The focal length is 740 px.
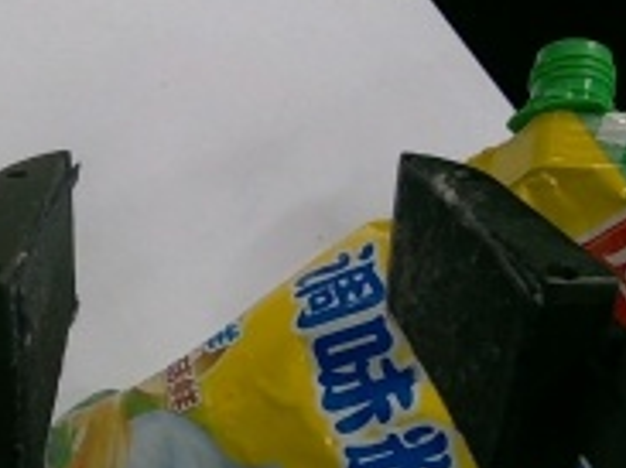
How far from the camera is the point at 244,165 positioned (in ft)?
1.178

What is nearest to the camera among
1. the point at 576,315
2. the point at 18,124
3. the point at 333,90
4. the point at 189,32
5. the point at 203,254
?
the point at 576,315

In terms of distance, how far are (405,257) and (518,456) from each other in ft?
0.104

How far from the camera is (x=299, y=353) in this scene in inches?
6.54

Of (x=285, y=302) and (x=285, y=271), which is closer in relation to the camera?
(x=285, y=302)

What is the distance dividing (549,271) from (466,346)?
0.051 feet

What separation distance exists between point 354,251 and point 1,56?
0.190 metres

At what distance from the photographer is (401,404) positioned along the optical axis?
0.159m

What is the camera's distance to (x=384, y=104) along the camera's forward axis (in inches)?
18.69

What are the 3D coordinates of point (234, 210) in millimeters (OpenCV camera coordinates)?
(-37, -11, 340)

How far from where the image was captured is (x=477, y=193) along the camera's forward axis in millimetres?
97

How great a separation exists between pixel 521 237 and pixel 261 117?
0.308 metres

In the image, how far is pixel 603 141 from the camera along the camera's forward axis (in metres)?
0.158

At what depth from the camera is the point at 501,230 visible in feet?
0.289

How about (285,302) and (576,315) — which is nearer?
(576,315)

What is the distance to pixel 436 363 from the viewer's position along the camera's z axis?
99 millimetres

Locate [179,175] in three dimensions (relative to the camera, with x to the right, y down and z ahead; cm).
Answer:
(-6.0, -2.6, 32.5)
